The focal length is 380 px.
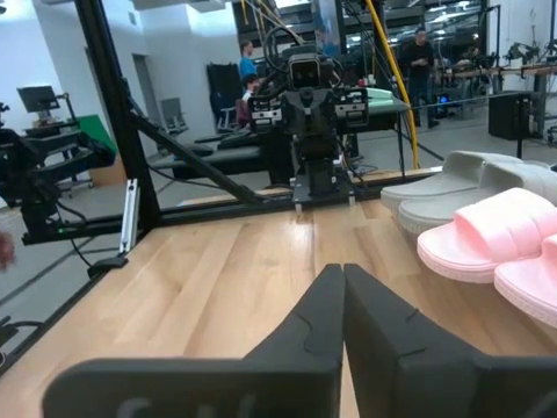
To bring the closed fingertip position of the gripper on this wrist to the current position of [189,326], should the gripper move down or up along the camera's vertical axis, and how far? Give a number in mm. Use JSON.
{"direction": "down", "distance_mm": 114}

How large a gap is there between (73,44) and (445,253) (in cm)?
529.9

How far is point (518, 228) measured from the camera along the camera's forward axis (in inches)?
12.50

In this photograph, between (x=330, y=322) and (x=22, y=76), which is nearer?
(x=330, y=322)

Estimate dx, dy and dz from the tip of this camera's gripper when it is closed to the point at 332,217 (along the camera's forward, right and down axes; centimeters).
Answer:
(58.3, 8.1, -0.3)

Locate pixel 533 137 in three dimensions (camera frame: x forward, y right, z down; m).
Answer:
(3.680, 2.665, -0.748)

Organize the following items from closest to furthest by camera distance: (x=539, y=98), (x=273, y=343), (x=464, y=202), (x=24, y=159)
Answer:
(x=273, y=343) → (x=464, y=202) → (x=24, y=159) → (x=539, y=98)

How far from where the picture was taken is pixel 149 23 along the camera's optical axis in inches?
189.95

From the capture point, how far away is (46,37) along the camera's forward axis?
4.31m

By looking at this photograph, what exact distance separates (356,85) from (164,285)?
1.412ft

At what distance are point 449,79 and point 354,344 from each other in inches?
199.77

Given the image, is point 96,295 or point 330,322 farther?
point 96,295

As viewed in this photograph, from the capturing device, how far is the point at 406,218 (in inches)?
17.24

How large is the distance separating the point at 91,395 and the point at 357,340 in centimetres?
6.3

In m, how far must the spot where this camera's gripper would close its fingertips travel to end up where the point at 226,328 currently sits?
0.34

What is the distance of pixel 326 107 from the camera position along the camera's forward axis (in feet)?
1.81

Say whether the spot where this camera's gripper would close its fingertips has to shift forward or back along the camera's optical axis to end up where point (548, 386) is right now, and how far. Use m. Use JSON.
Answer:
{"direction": "back", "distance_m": 0.074}

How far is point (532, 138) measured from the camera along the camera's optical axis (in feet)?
12.12

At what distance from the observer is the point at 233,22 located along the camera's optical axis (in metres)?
4.74

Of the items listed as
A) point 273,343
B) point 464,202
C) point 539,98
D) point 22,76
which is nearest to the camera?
point 273,343

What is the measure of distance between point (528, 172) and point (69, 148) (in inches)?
33.61

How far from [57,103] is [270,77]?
4.51m

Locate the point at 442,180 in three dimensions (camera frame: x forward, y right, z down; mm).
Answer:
(555, 253, -44)

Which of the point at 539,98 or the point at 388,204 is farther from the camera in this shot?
the point at 539,98

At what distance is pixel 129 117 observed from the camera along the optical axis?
2.357ft

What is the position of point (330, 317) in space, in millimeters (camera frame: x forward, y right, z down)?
(71, 10, 21)

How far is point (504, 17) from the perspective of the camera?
405.2 cm
